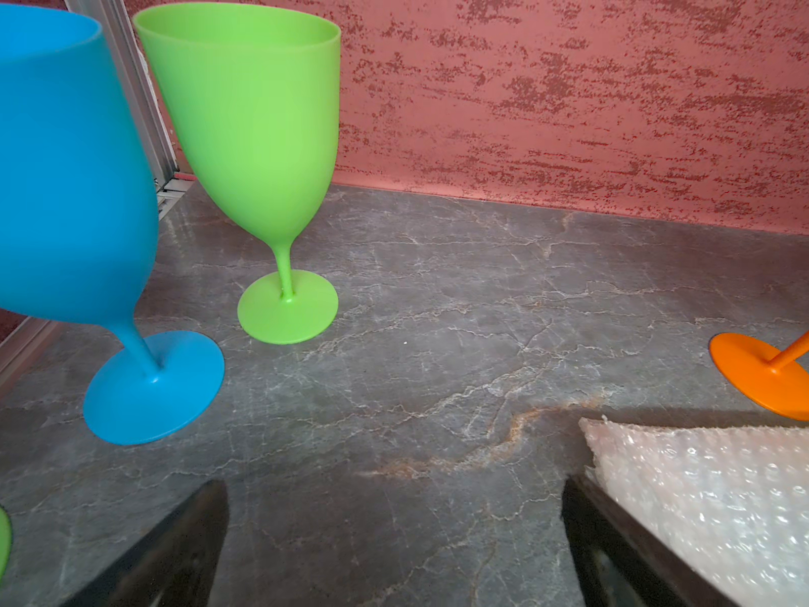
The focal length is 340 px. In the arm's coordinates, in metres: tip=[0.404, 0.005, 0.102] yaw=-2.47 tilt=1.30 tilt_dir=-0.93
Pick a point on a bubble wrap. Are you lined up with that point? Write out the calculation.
Bubble wrap: pixel (764, 502)
Spot straight below the gripper: (375, 575)
Offset right in the image: about 0.185 m
Offset up in the image: about 0.023 m
Image right, in the arm's axes = (cos(yaw), sin(yaw)) = (cos(-2.47), sin(-2.47)) = (-0.783, -0.622)
Image up, in the arm's axes = (-sin(yaw), cos(yaw)) = (0.622, -0.783)
Move = offset right * image right + offset up * image up = 0.185 * (-0.783, -0.622) + 0.023 * (0.622, -0.783) = (-0.131, -0.133) m
New position = tip + move = (0.404, 0.005) + (-0.131, -0.133) = (0.273, -0.128) m
Length of the move = sqrt((-0.131)^2 + (-0.133)^2) = 0.187 m
Lined up (within 0.02 m)? 0.187 >= 0.02, so no
